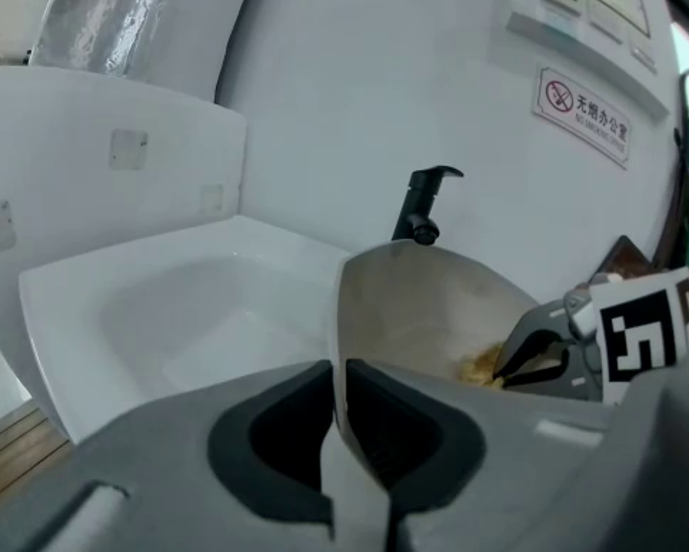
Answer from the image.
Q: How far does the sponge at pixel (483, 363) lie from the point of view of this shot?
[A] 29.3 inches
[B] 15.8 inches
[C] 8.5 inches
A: [C] 8.5 inches
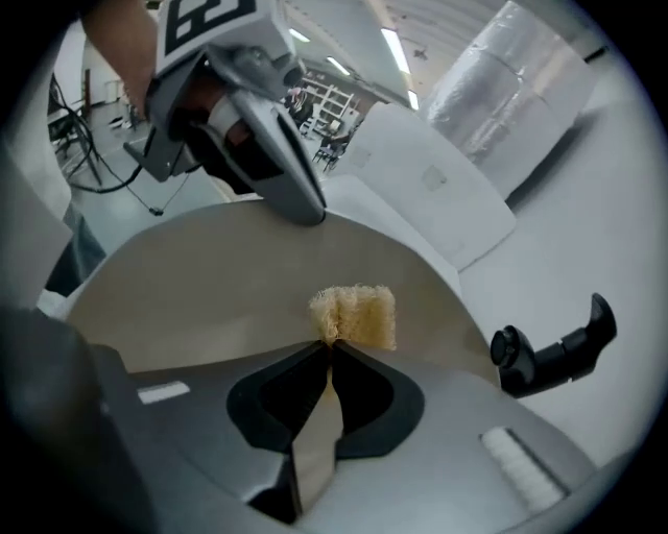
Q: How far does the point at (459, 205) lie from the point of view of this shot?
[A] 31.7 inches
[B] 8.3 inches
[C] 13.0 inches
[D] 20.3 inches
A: [C] 13.0 inches
